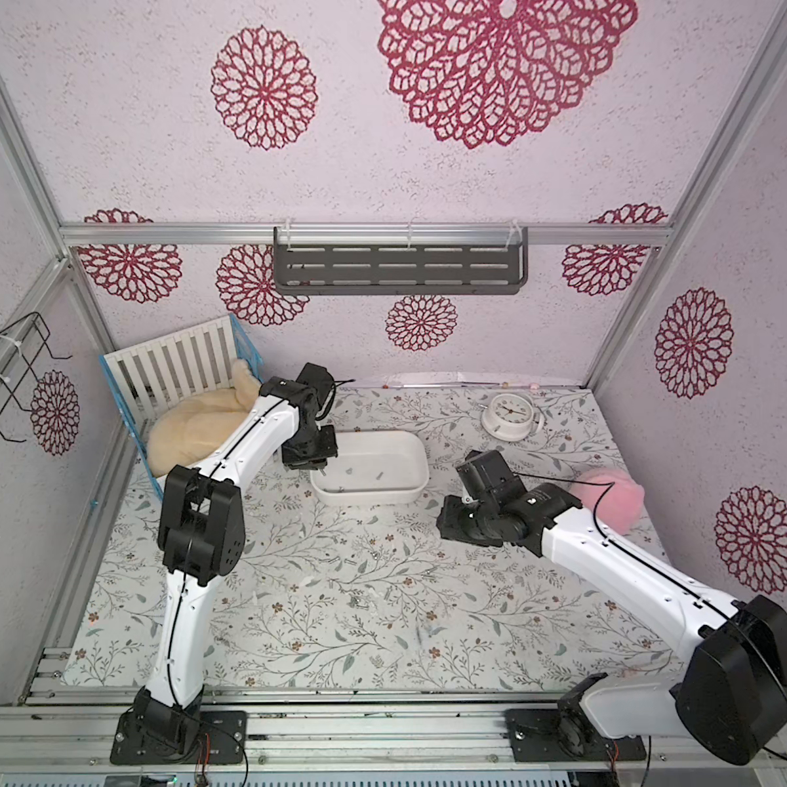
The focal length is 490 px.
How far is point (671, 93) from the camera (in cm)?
79.1
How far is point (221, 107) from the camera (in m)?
0.806
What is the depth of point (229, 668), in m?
0.821
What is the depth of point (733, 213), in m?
0.839
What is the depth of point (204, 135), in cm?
83.6
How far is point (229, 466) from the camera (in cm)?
60.4
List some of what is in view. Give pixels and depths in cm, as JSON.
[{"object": "white alarm clock", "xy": [509, 416], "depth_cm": 112.9}]
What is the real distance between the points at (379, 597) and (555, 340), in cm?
74.5
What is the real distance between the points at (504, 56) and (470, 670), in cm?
98.3
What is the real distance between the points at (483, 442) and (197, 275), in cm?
73.8
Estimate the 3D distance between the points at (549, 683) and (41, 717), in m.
0.830
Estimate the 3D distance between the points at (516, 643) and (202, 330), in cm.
87.1
